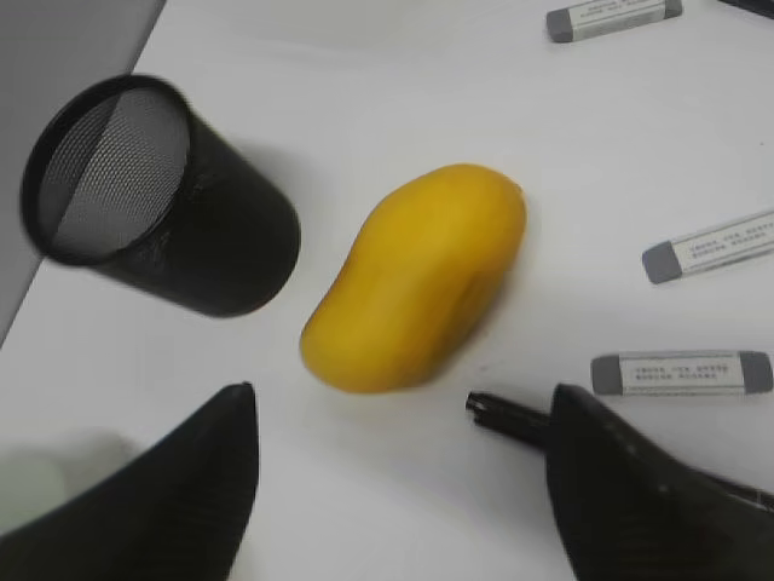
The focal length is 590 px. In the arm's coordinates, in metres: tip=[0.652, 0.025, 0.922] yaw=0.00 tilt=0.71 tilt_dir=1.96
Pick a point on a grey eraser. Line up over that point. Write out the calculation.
Grey eraser: pixel (659, 260)
Spot straight below the gripper: (496, 444)
Offset right in the image ≈ 0.071 m
Offset up in the image ≈ 0.075 m
Image right, in the arm's axes = (cos(yaw), sin(yaw)) = (cos(0.00), sin(0.00)) = (1.000, 0.000)
Image up, in the arm's axes = (-sin(yaw), cos(yaw)) = (0.000, 1.000)
Move = offset right × image right + offset up × image up = 0.071 × (1.000, 0.000) + 0.075 × (0.000, 1.000) = (0.071, 0.075) m
New position = tip + move = (0.652, 0.025) + (0.071, 0.075) = (0.723, 0.100) m
Length of the move = √(0.071² + 0.075²) = 0.103 m
Already lined up (within 0.02 m)? 0.103 ≥ 0.02, so no
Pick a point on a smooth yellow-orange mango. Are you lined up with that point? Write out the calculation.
Smooth yellow-orange mango: pixel (431, 257)
Spot straight below the gripper: (496, 444)
Offset right in the image ≈ -0.016 m
Offset up in the image ≈ 0.070 m
Image right, in the arm's axes = (cos(yaw), sin(yaw)) = (cos(0.00), sin(0.00)) = (1.000, 0.000)
Image up, in the arm's axes = (-sin(yaw), cos(yaw)) = (0.000, 1.000)
Move = offset right × image right + offset up × image up = -0.016 × (1.000, 0.000) + 0.070 × (0.000, 1.000) = (-0.016, 0.070) m
New position = tip + move = (0.652, 0.025) + (-0.016, 0.070) = (0.636, 0.095) m
Length of the move = √((-0.016)² + 0.070²) = 0.072 m
Lined up (within 0.02 m)? 0.072 ≥ 0.02, so no
